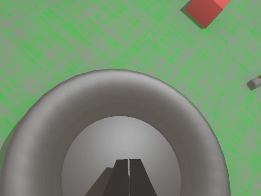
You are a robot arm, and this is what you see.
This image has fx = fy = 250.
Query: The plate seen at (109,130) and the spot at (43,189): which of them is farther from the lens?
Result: plate seen at (109,130)
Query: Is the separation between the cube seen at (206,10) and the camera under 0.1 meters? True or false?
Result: false
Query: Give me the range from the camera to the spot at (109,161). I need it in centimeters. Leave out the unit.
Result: 17.3
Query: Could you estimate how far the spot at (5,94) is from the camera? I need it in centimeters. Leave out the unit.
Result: 17.1
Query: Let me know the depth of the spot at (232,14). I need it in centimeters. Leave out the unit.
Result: 29.0
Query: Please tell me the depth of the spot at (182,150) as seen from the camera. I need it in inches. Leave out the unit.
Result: 7.5
